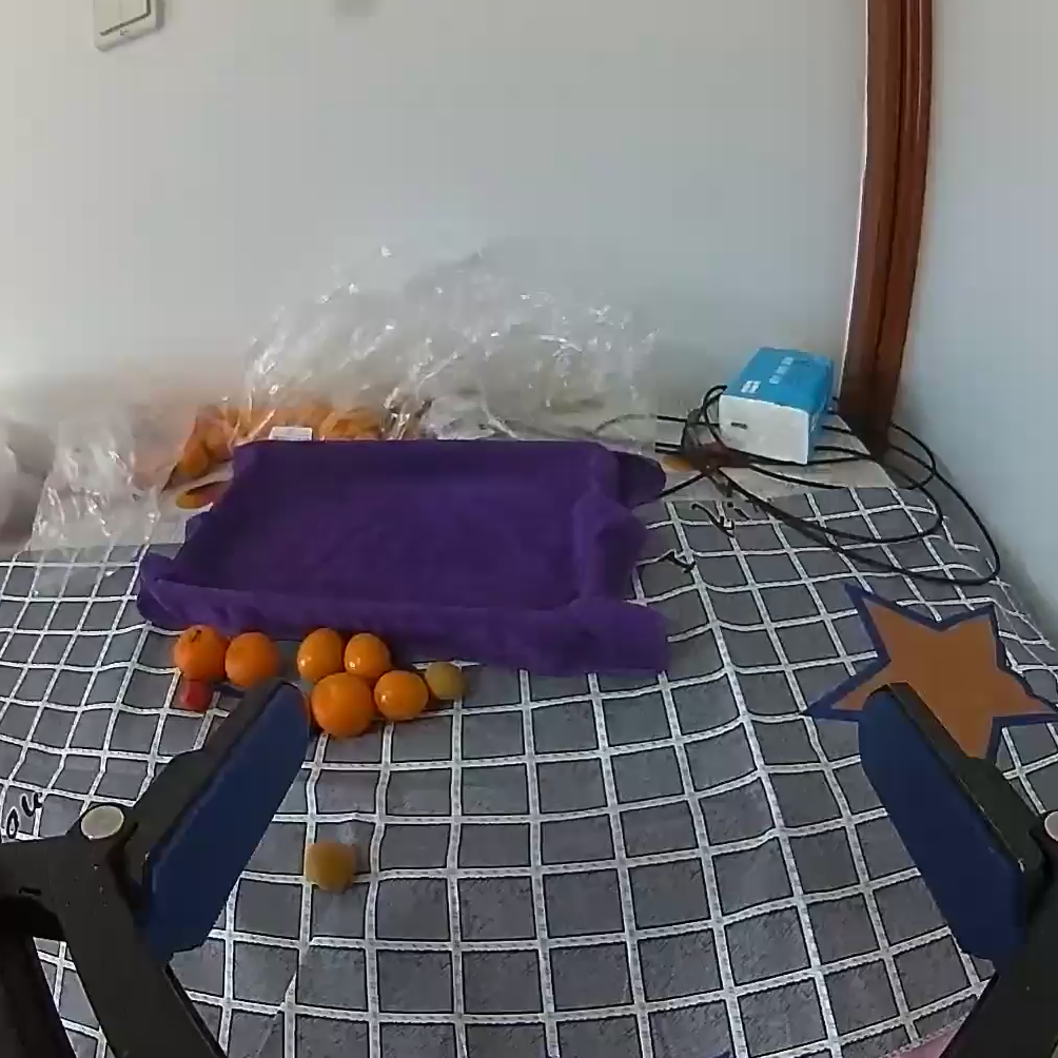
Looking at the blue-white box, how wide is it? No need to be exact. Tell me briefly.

Around 0.09 meters, I'd say.

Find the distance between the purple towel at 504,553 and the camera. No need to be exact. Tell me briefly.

0.49 meters, roughly.

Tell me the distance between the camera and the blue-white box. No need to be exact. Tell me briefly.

Somewhere near 0.57 meters.

